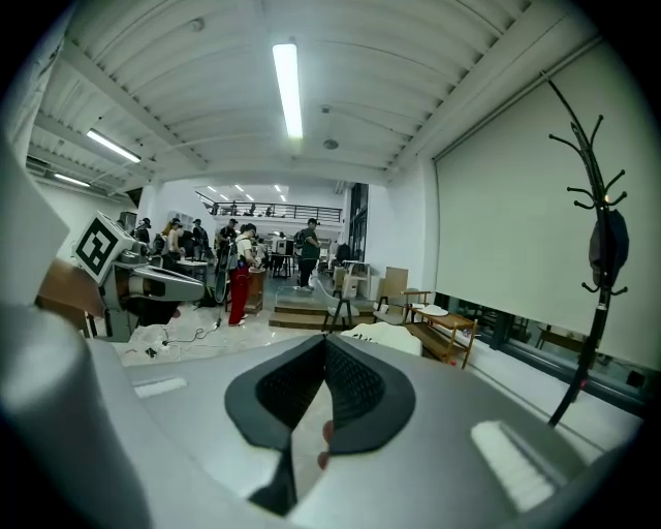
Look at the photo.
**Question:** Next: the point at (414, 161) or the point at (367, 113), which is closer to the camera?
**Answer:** The point at (367, 113).

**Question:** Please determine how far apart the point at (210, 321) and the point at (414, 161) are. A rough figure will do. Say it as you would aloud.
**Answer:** Three hundred ninety-five centimetres.

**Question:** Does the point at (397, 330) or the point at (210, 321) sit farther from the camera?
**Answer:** The point at (210, 321).

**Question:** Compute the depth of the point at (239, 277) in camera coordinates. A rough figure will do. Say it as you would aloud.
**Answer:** Two hundred seven centimetres.

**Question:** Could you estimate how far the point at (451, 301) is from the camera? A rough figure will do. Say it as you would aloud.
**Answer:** One hundred seventy-nine centimetres.

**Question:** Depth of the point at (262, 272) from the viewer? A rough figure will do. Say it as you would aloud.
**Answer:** Two hundred seventy-two centimetres.

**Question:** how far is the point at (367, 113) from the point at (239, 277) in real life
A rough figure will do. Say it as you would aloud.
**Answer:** Two hundred eighty-three centimetres.

